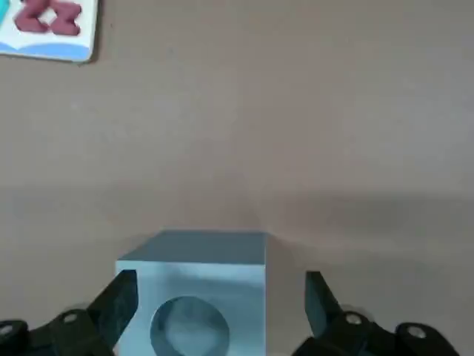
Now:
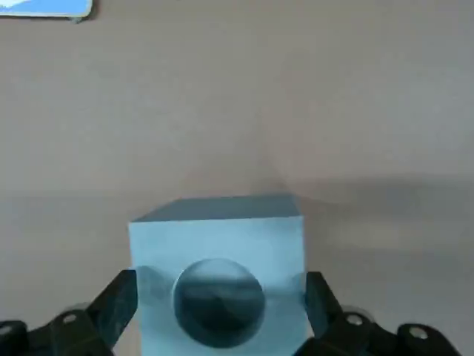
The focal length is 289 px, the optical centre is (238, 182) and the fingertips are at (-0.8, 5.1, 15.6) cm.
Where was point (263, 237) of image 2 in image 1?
[232, 283]
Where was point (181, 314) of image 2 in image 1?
[158, 343]
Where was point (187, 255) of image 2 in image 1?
[166, 291]
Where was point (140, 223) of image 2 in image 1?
[126, 261]
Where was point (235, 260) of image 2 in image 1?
[208, 301]
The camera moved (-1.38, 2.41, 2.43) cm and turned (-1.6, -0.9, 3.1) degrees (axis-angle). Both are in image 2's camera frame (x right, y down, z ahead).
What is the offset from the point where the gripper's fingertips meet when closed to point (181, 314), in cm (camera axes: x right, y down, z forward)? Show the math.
Match in image 1: (158, 343)
Lens distortion: small
With the camera's turn undone = (158, 343) rotated by (1.6, 0.9, -3.1) degrees = (172, 336)
Disparity in y = 336 − 314 = 22 px
Pixels from centre = 336 − 182 = 154 px
Depth = (focal length × move down − pixels from centre × move ahead) / disparity = (289 × 2.41 − 154 × 2.43) / 22 = (696.49 − 374.22) / 22 = 322.27 / 22 = 14.6 cm
Right of the camera = (x − centre x) × depth / focal length = (181 − 238) × 14.6 / 289 = -2.9 cm
Down from the camera = (y − centre y) × depth / focal length = (314 − 182) × 14.6 / 289 = 6.7 cm
Offset = (right, down, depth) − fingertips = (-2.9, 6.7, 14.6) − (-0.8, 5.1, 15.6) = (-2.1, 1.6, -1.0) cm
Would closing now pinch that exact spot? maybe
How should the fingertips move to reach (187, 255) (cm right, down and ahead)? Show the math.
Match in image 1: (166, 291)
Lens distortion: small
With the camera's turn undone = (166, 291) rotated by (1.6, 0.9, -3.1) degrees = (177, 285)
Disparity in y = 285 − 255 = 30 px
Pixels from centre = 285 − 182 = 103 px
Depth = (focal length × move down − pixels from centre × move ahead) / disparity = (289 × 2.41 − 103 × 2.43) / 30 = (696.49 − 250.29) / 30 = 446.2 / 30 = 14.9 cm
Right of the camera = (x − centre x) × depth / focal length = (187 − 238) × 14.9 / 289 = -2.6 cm
Down from the camera = (y − centre y) × depth / focal length = (255 − 182) × 14.9 / 289 = 3.8 cm
Offset = (right, down, depth) − fingertips = (-2.6, 3.8, 14.9) − (-0.8, 5.1, 15.6) = (-1.8, -1.3, -0.7) cm
Would closing now pinch that exact spot? maybe
